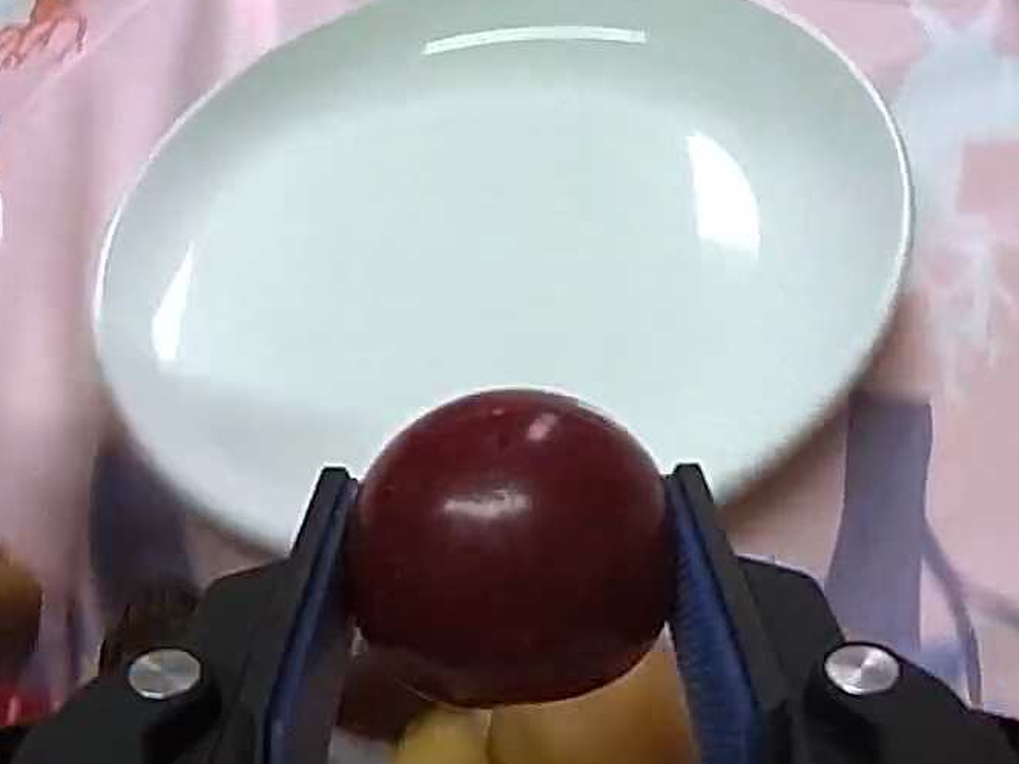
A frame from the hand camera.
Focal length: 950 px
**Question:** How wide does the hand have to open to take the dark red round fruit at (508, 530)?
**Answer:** About 3.7 cm, judging by the image.

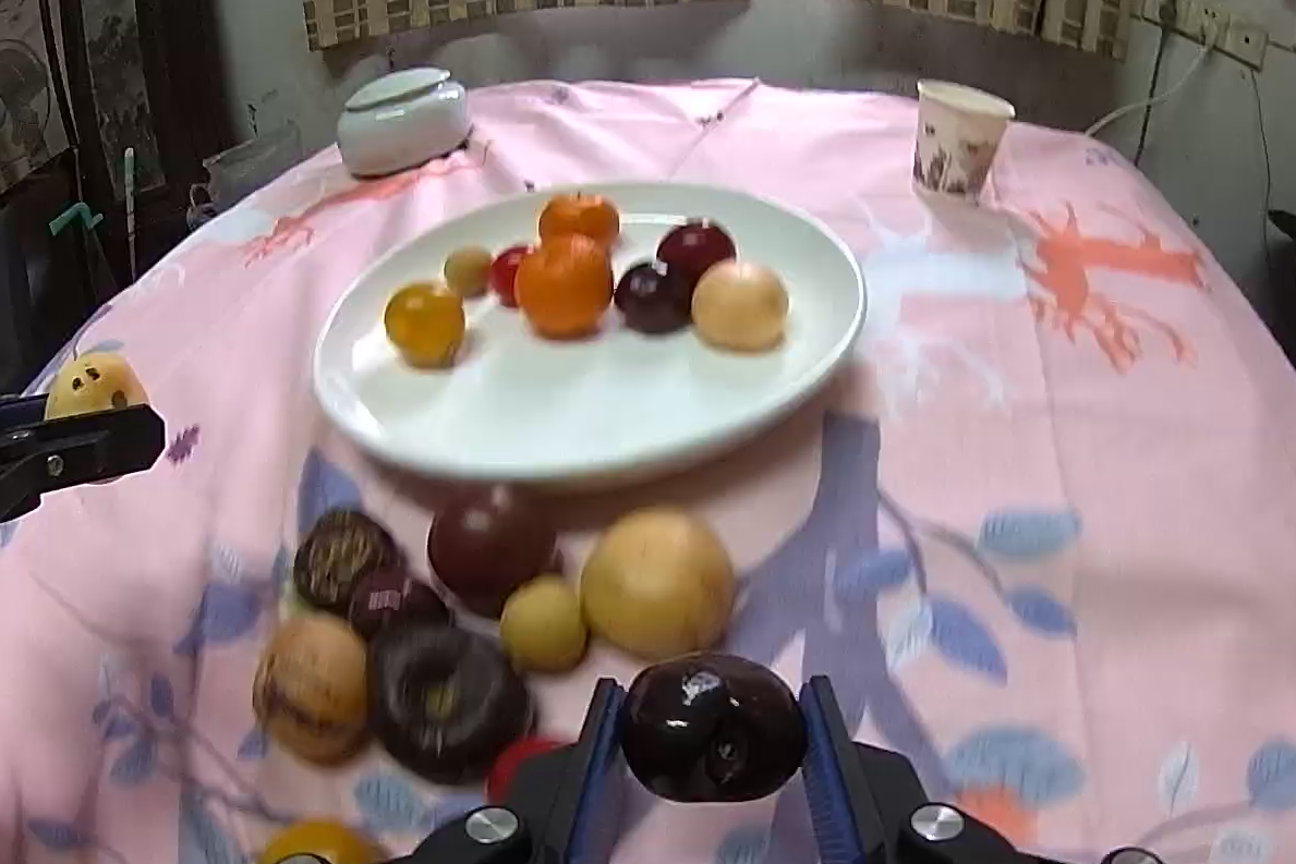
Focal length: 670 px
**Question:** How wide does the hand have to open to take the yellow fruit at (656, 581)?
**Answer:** About 4.4 cm, judging by the image.

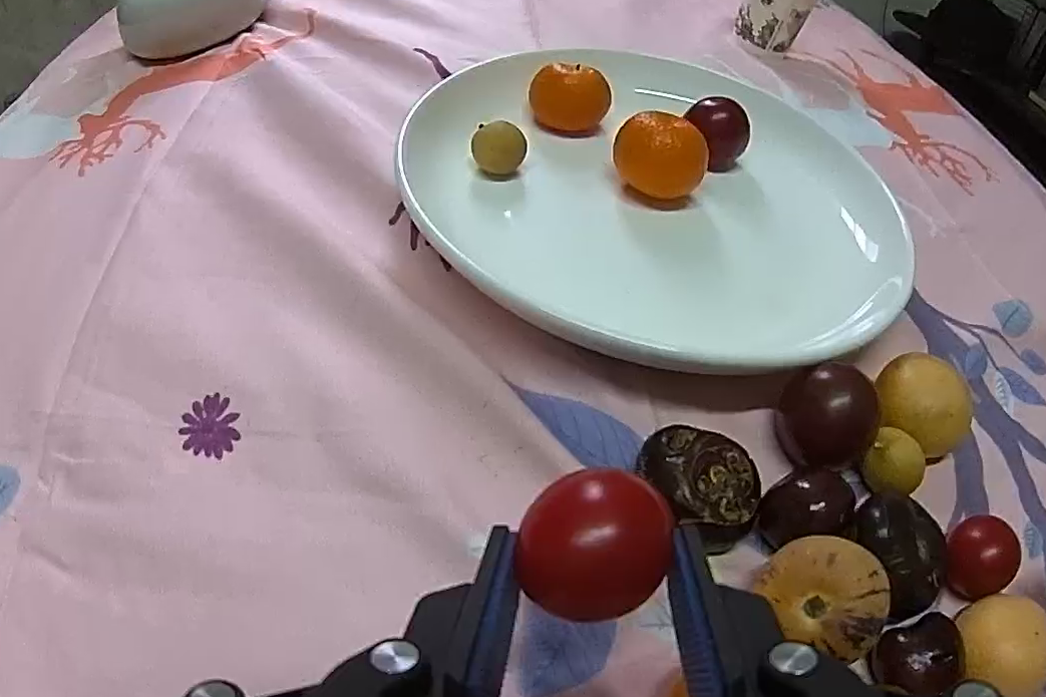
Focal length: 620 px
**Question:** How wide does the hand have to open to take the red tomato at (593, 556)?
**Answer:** About 2.9 cm, judging by the image.

